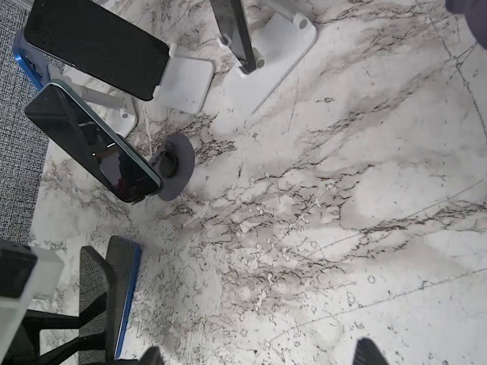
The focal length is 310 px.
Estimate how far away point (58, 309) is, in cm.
53.8
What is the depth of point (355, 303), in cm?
24.9
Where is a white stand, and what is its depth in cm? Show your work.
Position in the image: (180, 91)
Endpoints: (175, 108), (192, 58)
Size in pixels = sqrt((192 - 175)^2 + (108 - 58)^2) = 53 px
Real size: about 6.8 cm
Distance from the camera = focal length * real size / size in pixels = 310 * 6.8 / 53 = 39.8 cm
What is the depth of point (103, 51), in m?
0.36
